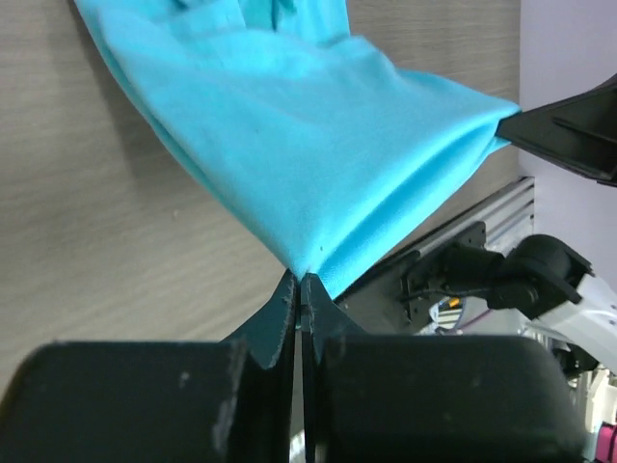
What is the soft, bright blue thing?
A piece of fabric, possibly a garment
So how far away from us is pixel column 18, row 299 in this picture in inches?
8.2 inches
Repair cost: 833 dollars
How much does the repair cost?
833 dollars
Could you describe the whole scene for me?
Bright blue fabric is stretched between a black gripper at the bottom and another dark gripper tip at the right. Beneath it is a greyish-brown surface with a wood-like grain. On the right are a pale wall, a metal rail, and black and white robot arm parts with some cables.
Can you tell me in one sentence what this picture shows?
A black gripper seen from its own camera is holding a bright blue piece of fabric above a wood-grain surface, while another dark gripper holds it at the right.
